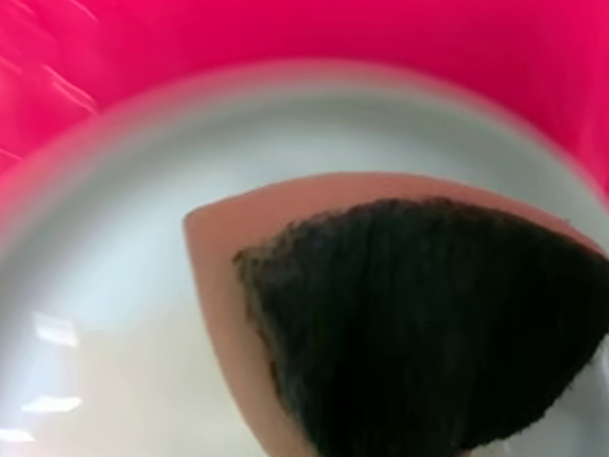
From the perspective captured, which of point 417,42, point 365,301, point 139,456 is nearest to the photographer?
point 365,301

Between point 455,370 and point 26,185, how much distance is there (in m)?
0.104

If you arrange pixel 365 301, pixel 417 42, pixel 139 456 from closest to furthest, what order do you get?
pixel 365 301, pixel 139 456, pixel 417 42

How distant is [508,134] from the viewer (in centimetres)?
17.3

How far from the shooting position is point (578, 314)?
0.091 metres

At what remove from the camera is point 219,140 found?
0.157 m

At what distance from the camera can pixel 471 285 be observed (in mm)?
83

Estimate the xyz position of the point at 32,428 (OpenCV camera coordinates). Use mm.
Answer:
(-57, 43, 143)

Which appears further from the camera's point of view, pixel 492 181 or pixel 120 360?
pixel 492 181

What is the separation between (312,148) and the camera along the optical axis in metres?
0.162

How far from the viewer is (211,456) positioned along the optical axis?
0.152 meters

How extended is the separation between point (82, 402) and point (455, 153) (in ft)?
0.355

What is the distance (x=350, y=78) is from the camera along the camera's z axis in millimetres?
165

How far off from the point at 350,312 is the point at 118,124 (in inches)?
3.54

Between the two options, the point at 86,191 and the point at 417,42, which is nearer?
the point at 86,191

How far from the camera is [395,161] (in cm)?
16.7

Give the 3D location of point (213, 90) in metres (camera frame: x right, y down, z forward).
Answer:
(-0.020, -0.032, 0.157)

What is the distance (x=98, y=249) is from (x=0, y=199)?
21 millimetres

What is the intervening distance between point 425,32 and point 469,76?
0.016 metres

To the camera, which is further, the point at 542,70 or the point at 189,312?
the point at 542,70

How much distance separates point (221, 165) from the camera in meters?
0.156

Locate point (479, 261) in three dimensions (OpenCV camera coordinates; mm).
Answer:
(24, 4, 84)

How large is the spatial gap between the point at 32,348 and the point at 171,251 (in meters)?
0.035
